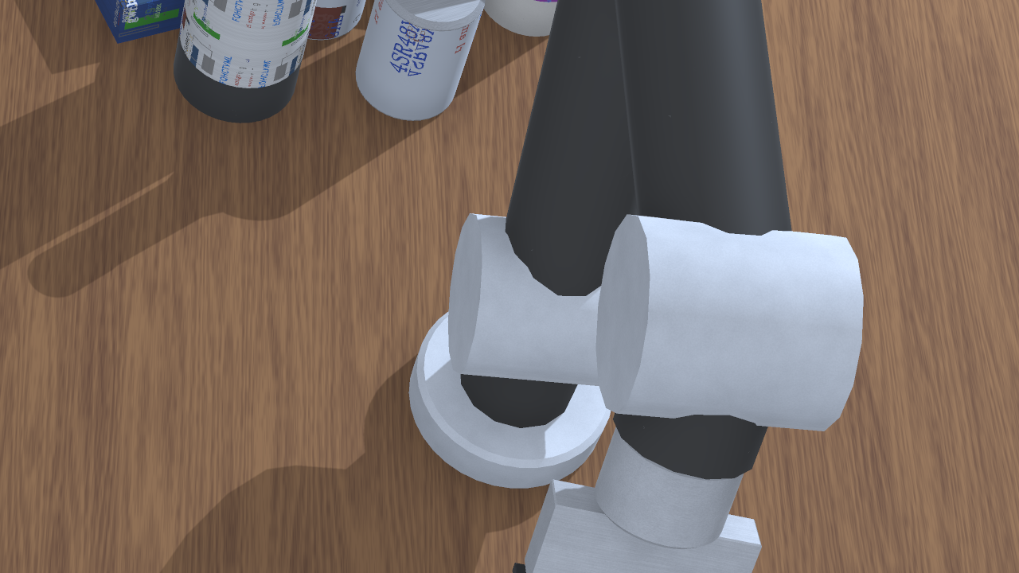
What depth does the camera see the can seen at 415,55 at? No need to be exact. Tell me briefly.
The can seen at 415,55 sits about 1.7 metres away.
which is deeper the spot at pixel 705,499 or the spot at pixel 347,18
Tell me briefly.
Looks like the spot at pixel 347,18.
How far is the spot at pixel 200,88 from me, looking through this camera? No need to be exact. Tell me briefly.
Somewhere near 1.7 metres.
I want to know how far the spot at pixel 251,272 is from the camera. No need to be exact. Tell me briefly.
It's 1.7 metres away.
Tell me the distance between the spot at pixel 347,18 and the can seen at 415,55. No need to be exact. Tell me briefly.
approx 0.1 metres
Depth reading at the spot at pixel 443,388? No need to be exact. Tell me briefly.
Estimated at 1.6 metres.
